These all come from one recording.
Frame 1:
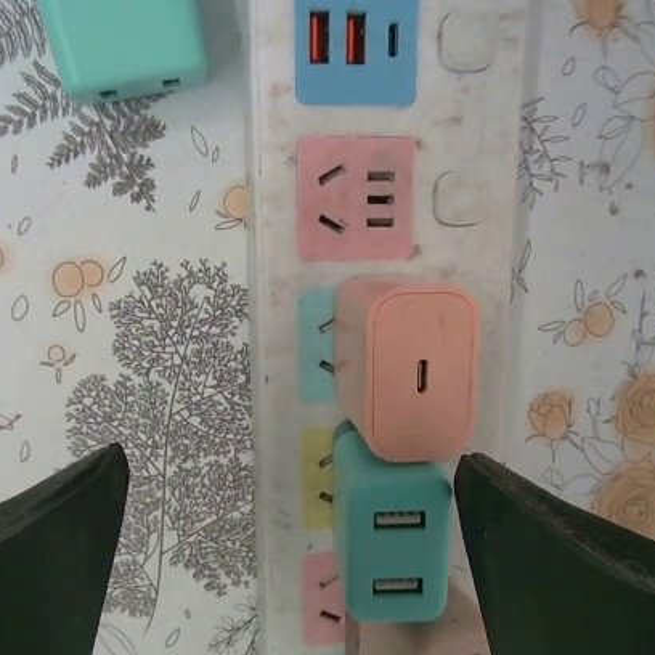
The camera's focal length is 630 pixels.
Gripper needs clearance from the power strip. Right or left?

left

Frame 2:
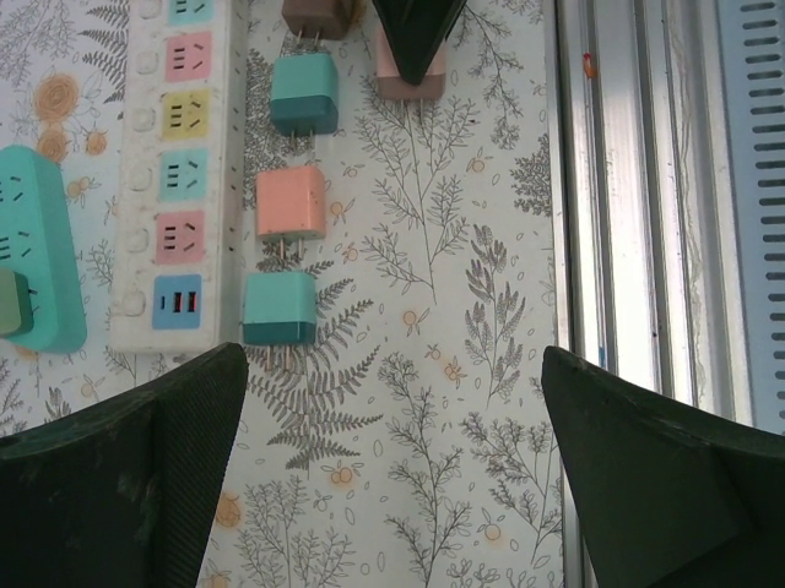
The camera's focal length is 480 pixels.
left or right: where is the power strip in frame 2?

left

